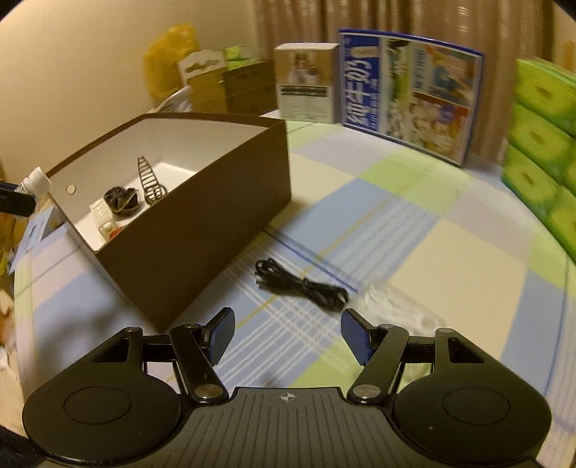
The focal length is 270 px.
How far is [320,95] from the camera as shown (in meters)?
0.525

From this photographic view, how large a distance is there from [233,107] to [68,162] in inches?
37.94

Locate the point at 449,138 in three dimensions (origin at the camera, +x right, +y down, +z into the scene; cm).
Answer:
(29.4, -20.3, 39.6)

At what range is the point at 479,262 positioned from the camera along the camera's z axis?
0.874 feet

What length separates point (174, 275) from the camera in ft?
0.763

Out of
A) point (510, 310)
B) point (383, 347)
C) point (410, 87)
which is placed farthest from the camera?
point (410, 87)

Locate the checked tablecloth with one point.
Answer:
(414, 252)

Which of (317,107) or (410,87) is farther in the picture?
(317,107)

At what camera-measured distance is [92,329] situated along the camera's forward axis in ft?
0.776

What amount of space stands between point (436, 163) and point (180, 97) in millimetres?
1099

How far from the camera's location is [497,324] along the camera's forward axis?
20.8 centimetres

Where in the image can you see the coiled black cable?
(301, 284)

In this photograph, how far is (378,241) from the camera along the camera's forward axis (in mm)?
305

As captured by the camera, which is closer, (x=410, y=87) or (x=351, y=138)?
(x=410, y=87)

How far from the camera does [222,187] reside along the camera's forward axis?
0.247 m

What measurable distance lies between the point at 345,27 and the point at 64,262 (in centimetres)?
166.5

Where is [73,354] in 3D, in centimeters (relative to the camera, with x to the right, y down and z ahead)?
(-24.0, 11.7, 21.2)

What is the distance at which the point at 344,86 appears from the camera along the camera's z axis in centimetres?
48.4

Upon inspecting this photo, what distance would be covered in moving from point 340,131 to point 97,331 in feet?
1.859
